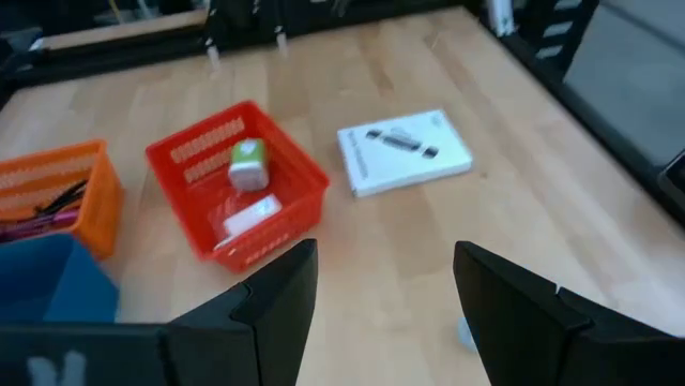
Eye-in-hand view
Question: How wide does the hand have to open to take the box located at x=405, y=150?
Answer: That'd be about 4.6 in.

